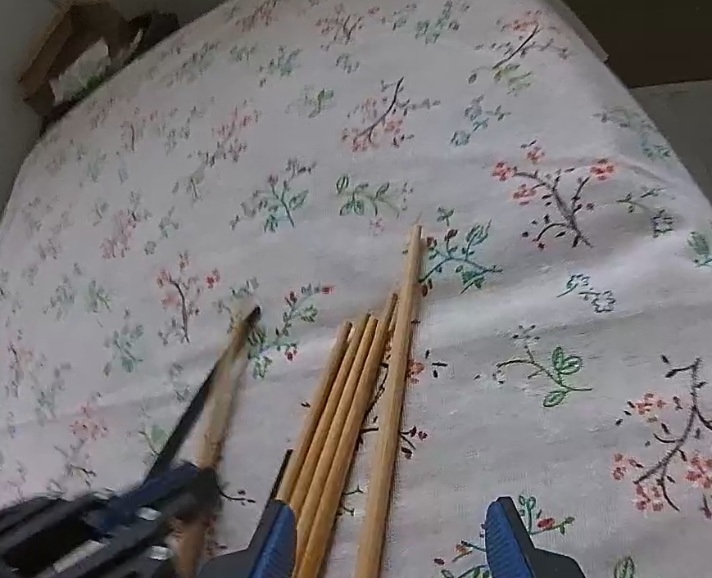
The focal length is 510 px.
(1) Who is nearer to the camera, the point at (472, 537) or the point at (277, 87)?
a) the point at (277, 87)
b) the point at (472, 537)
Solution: b
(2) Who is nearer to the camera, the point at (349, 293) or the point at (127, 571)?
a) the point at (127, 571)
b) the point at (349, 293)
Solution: a
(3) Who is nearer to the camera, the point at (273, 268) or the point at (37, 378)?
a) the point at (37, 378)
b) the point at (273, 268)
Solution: b
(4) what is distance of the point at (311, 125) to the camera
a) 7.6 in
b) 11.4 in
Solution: b
